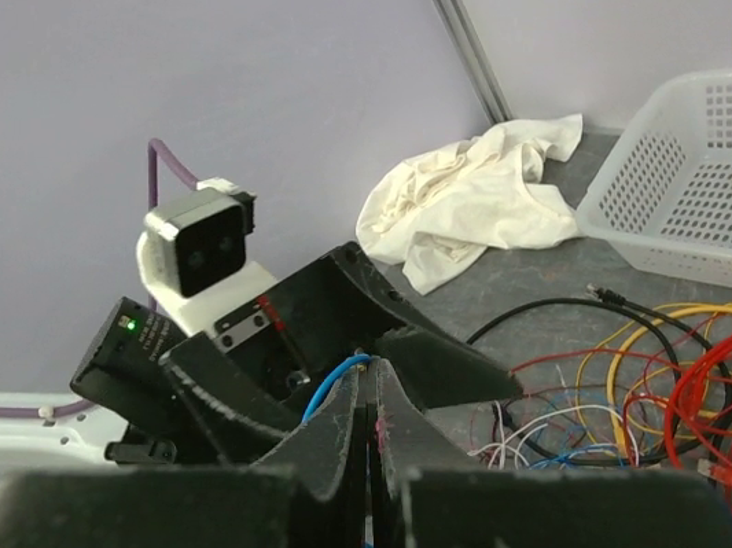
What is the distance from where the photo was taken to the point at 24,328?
68.1 cm

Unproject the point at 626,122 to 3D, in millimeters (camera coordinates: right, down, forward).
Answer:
(395, -229, 809)

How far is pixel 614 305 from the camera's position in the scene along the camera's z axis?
0.603 meters

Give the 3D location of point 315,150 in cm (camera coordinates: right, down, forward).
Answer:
(-7.8, -18.9, 83.5)

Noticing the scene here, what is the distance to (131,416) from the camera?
0.312 metres

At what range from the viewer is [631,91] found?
2.487ft

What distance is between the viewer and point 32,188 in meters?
0.645

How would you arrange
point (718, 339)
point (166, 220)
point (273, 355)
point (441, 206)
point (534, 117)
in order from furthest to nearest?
point (534, 117) → point (441, 206) → point (718, 339) → point (273, 355) → point (166, 220)

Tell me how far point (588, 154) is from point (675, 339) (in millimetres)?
361

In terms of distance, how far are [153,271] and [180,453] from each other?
0.425ft

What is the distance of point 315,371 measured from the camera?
0.889ft

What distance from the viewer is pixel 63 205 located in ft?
2.197

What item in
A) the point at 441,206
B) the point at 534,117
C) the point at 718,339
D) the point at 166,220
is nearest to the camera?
the point at 166,220

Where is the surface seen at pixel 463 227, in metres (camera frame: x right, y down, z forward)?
(0.141, -0.067, 0.774)

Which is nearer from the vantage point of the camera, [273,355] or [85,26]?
[273,355]

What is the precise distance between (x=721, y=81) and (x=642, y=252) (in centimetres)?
23.5

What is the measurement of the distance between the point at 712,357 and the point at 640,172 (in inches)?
9.51

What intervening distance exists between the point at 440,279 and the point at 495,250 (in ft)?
0.292

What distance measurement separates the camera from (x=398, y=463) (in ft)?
0.251

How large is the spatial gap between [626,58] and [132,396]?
2.416ft

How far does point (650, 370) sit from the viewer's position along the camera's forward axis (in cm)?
53.4

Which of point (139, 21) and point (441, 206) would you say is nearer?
point (139, 21)

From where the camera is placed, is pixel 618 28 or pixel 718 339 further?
pixel 618 28
